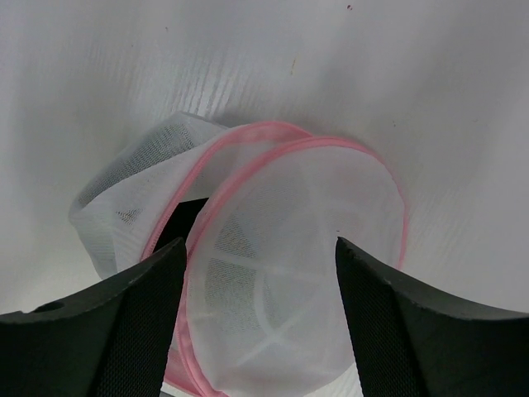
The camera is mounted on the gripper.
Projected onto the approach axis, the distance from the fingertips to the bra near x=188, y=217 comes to 12 millimetres.
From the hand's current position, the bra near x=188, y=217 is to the left.
